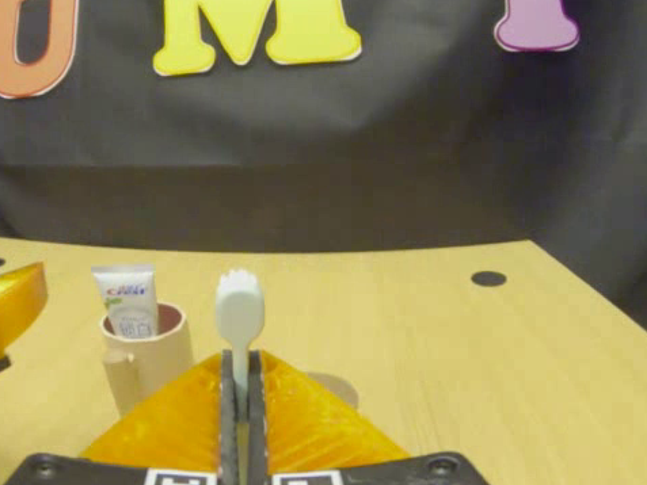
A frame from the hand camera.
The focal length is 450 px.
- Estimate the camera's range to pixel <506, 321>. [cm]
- roughly 50.5 centimeters
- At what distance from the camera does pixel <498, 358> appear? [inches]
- roughly 17.2 inches
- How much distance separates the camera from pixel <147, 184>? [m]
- roughly 0.729 meters
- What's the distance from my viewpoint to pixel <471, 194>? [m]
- roughly 0.705 meters
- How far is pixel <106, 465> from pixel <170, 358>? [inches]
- roughly 10.8 inches
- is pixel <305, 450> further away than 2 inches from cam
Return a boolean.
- true
